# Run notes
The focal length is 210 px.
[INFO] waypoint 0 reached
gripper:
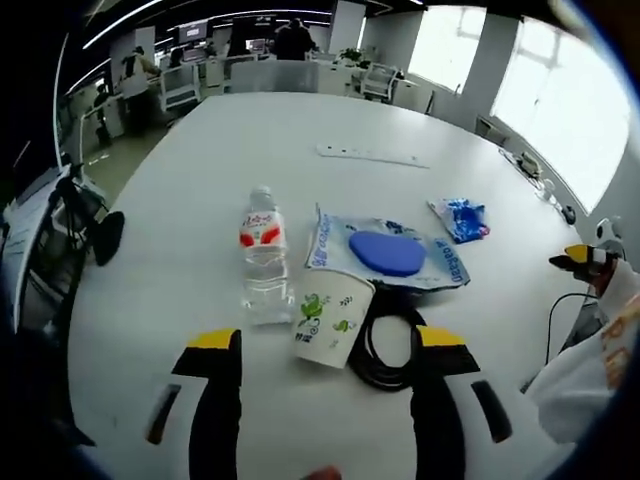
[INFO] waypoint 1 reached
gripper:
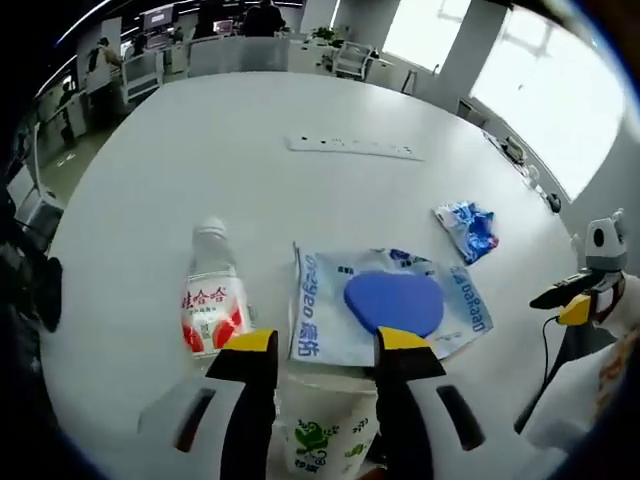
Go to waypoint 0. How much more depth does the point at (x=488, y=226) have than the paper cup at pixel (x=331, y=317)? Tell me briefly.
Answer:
I'd say 22.0 cm.
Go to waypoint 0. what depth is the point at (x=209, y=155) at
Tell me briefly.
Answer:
I'd estimate 38.8 cm.
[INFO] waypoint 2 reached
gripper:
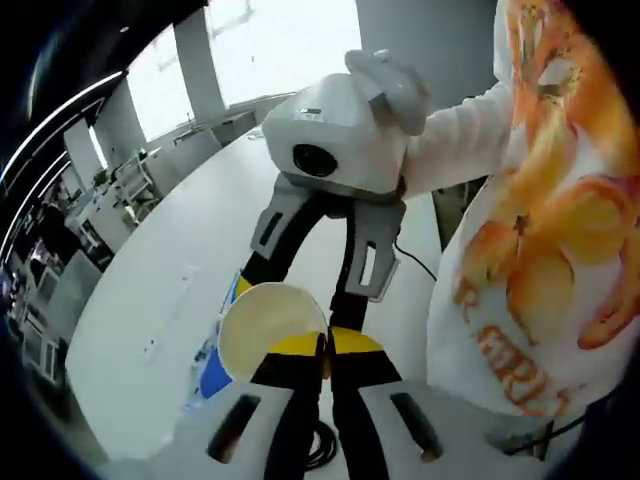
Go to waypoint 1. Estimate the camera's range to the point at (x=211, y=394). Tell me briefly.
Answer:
Roughly 5.0 cm from the viewpoint.
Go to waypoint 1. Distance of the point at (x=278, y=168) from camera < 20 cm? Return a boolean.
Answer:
False
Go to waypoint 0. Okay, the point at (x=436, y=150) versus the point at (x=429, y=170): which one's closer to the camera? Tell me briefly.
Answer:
The closer one is the point at (x=429, y=170).
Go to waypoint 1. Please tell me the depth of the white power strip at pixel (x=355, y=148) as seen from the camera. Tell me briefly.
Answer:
Roughly 35.9 cm from the viewpoint.
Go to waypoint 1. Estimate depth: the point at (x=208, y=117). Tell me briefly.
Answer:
It's roughly 33.7 cm from the lens.
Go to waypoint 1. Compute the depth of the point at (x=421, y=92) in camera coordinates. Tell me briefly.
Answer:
105.0 cm or so.
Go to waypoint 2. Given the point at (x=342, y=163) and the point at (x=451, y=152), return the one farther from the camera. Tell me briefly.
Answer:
Probably the point at (x=451, y=152).
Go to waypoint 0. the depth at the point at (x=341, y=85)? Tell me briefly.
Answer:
That's 249.2 cm.
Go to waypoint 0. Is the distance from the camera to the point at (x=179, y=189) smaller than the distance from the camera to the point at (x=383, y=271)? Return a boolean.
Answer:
False
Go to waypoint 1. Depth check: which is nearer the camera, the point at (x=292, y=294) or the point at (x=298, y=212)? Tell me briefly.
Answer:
The point at (x=292, y=294), by the look of it.
